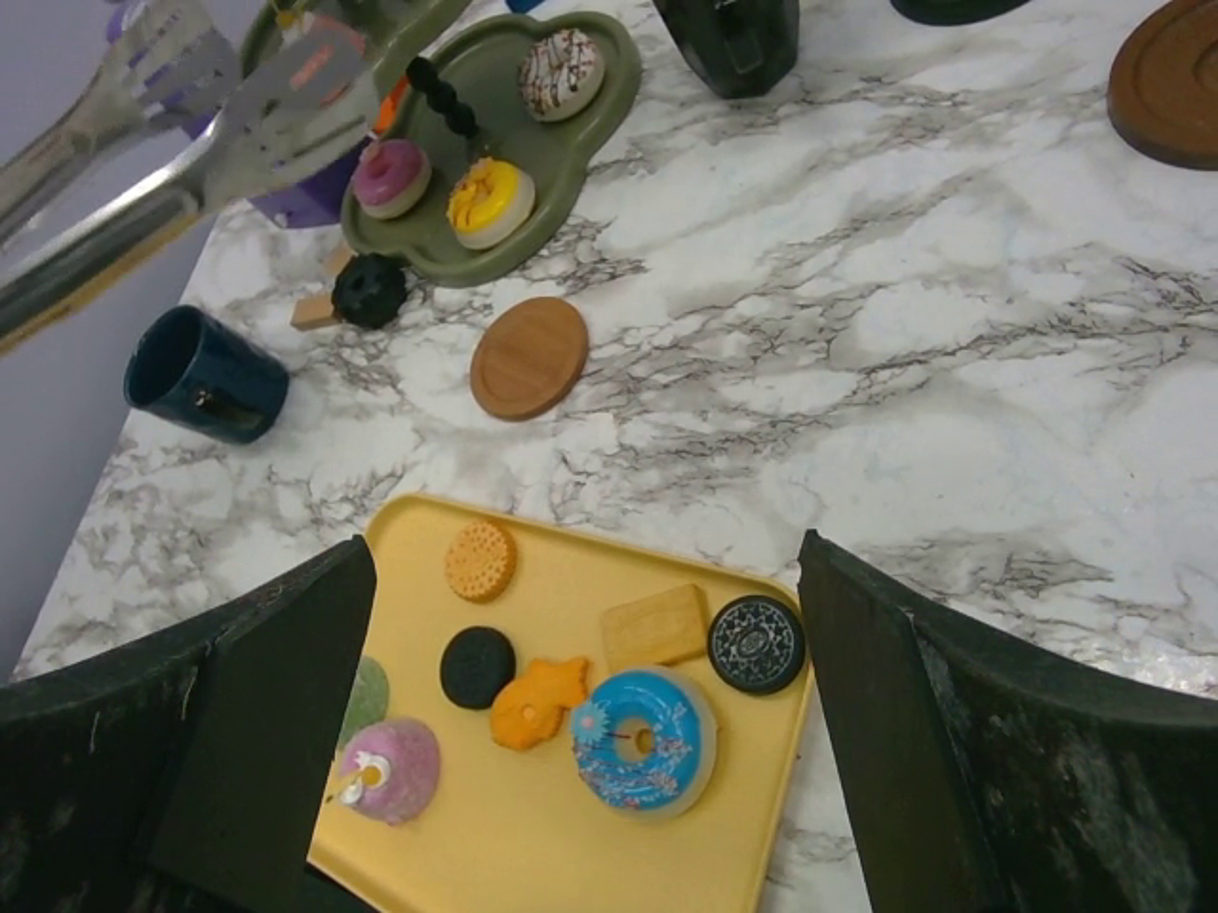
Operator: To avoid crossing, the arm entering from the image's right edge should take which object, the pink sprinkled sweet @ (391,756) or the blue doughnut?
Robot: the blue doughnut
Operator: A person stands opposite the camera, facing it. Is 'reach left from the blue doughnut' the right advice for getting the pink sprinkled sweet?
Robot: no
